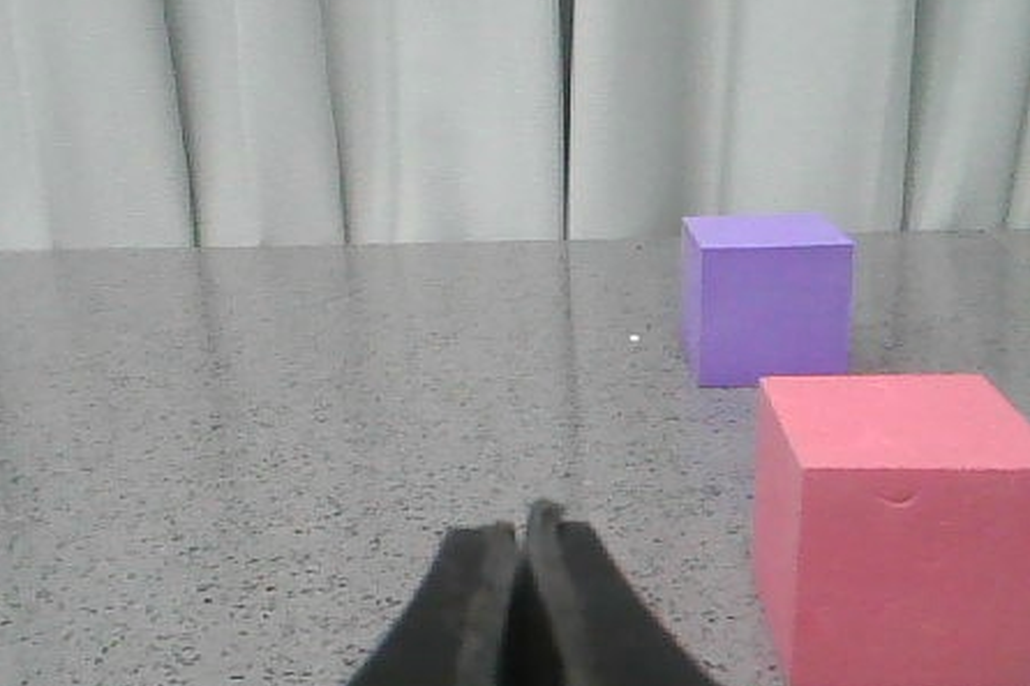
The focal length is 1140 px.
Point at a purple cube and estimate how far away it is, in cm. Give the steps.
Location: (770, 278)
Edge pixels: (685, 301), (851, 297)
Span in the image = √((851 − 685)² + (301 − 297)²) = 166 px
Real span ≈ 6.6 cm
Distance from the camera = focal length × real span / span in the image = 1140 × 6.6 / 166 = 45.3 cm
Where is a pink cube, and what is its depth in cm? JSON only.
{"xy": [913, 497], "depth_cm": 25.8}
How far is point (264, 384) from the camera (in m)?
0.49
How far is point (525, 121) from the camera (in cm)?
68.0
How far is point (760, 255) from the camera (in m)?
0.45
